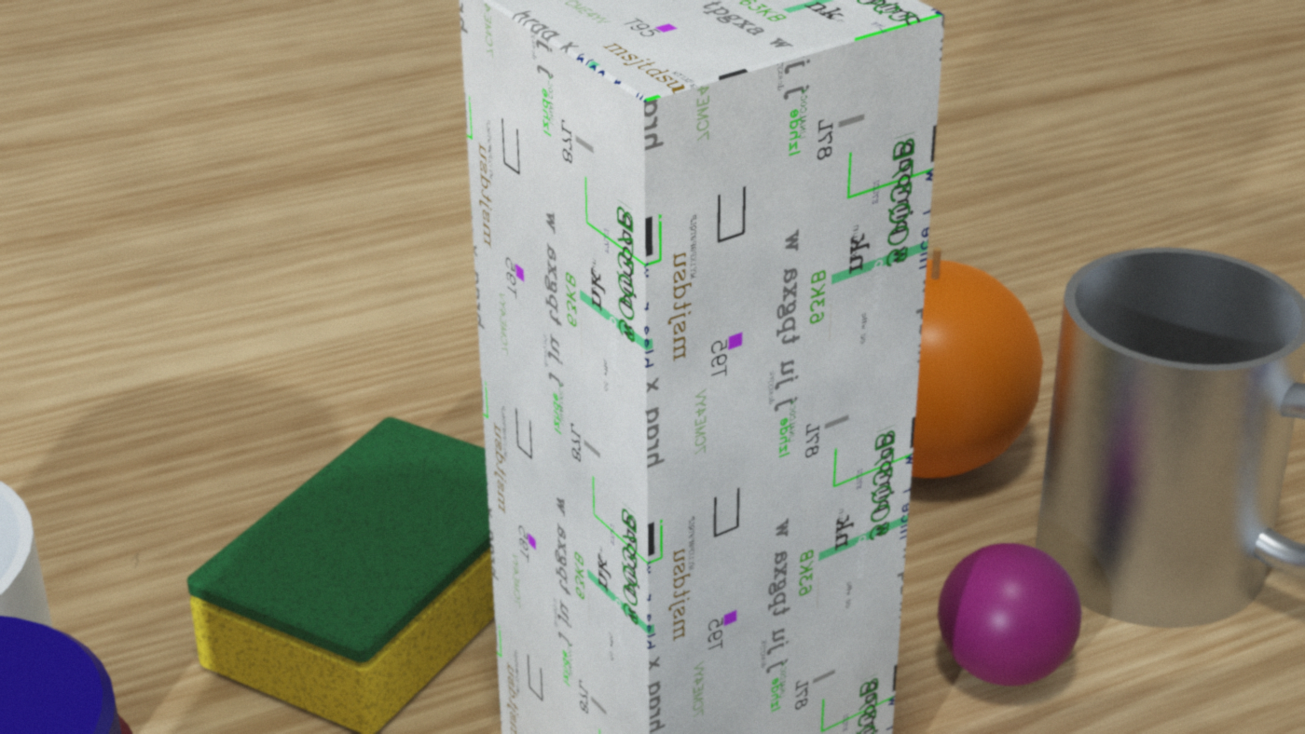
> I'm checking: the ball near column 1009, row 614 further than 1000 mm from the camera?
No
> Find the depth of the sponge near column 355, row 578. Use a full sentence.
The sponge near column 355, row 578 appears at a camera distance of 583 mm.
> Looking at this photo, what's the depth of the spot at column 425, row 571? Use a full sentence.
The spot at column 425, row 571 lies at roughly 586 mm from the camera.
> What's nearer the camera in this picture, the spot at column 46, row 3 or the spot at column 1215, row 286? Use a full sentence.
Of the spot at column 46, row 3 and the spot at column 1215, row 286, the shallower in depth is the spot at column 1215, row 286.
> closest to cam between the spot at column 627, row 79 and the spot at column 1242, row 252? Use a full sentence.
Out of the spot at column 627, row 79 and the spot at column 1242, row 252, closest to the camera is the spot at column 627, row 79.
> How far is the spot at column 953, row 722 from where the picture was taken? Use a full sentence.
Along the camera's viewing axis, the spot at column 953, row 722 is 580 mm out.
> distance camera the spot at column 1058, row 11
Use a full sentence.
The depth of the spot at column 1058, row 11 is 1005 mm.
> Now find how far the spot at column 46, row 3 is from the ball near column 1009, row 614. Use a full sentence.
The straight-line distance between the ball near column 1009, row 614 and the spot at column 46, row 3 is 646 mm.
